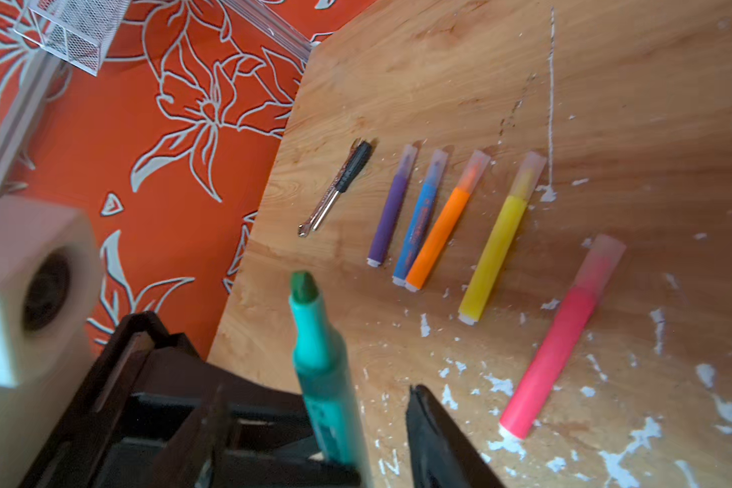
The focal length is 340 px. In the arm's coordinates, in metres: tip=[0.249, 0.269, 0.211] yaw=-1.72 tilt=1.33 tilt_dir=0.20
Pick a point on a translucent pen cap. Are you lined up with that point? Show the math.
Translucent pen cap: at (531, 167)
Spot straight below the gripper: (319, 404)
Offset right in the image ≈ 0.037 m
Offset up in the image ≈ 0.169 m
Image right, in the arm's axes = (cos(yaw), sin(yaw)) = (cos(-1.72), sin(-1.72)) = (-0.149, -0.989)
Image up, in the arm's axes = (-sin(yaw), cos(yaw)) = (0.989, -0.149)
Move = offset right × image right + offset up × image up = 0.037 × (-0.149, -0.989) + 0.169 × (0.989, -0.149) = (0.162, -0.062) m
Target = tip + move = (0.249, 0.269) + (0.162, -0.062) = (0.411, 0.207) m
Distance to move = √(0.162² + (-0.062)²) = 0.173 m
Lined up (within 0.02 m)? 0.173 ≥ 0.02, so no
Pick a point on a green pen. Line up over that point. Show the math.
Green pen: at (321, 361)
Spot straight below the gripper: (319, 404)
Offset right in the image ≈ 0.015 m
Offset up in the image ≈ 0.006 m
Image right, in the arm's axes = (cos(yaw), sin(yaw)) = (cos(-1.72), sin(-1.72)) = (-0.149, -0.989)
Image up, in the arm's axes = (-sin(yaw), cos(yaw)) = (0.989, -0.149)
Move = offset right × image right + offset up × image up = 0.015 × (-0.149, -0.989) + 0.006 × (0.989, -0.149) = (0.004, -0.016) m
Target = tip + move = (0.249, 0.269) + (0.004, -0.016) = (0.253, 0.253) m
Distance to move = √(0.004² + (-0.016)²) = 0.016 m
Already lined up (within 0.02 m)? 0.016 < 0.02, so yes
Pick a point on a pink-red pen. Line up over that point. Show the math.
Pink-red pen: at (578, 305)
Spot straight below the gripper: (319, 404)
Offset right in the image ≈ 0.024 m
Offset up in the image ≈ 0.067 m
Image right, in the arm's axes = (cos(yaw), sin(yaw)) = (cos(-1.72), sin(-1.72)) = (-0.149, -0.989)
Image up, in the arm's axes = (-sin(yaw), cos(yaw)) = (0.989, -0.149)
Move = offset right × image right + offset up × image up = 0.024 × (-0.149, -0.989) + 0.067 × (0.989, -0.149) = (0.063, -0.034) m
Target = tip + move = (0.249, 0.269) + (0.063, -0.034) = (0.312, 0.235) m
Distance to move = √(0.063² + (-0.034)²) = 0.072 m
Already lined up (within 0.02 m)? 0.072 ≥ 0.02, so no
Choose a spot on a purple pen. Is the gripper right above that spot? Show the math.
Purple pen: at (397, 190)
Spot straight below the gripper: (319, 404)
Offset right in the image ≈ -0.085 m (measured parallel to the ground, though from here the point appears right of the landing spot)
Offset up in the image ≈ 0.234 m
Image right, in the arm's axes = (cos(yaw), sin(yaw)) = (cos(-1.72), sin(-1.72)) = (-0.149, -0.989)
Image up, in the arm's axes = (-sin(yaw), cos(yaw)) = (0.989, -0.149)
Move = offset right × image right + offset up × image up = -0.085 × (-0.149, -0.989) + 0.234 × (0.989, -0.149) = (0.244, 0.049) m
Target = tip + move = (0.249, 0.269) + (0.244, 0.049) = (0.493, 0.318) m
Distance to move = √(0.244² + 0.049²) = 0.249 m
Lined up (within 0.02 m)? 0.249 ≥ 0.02, so no
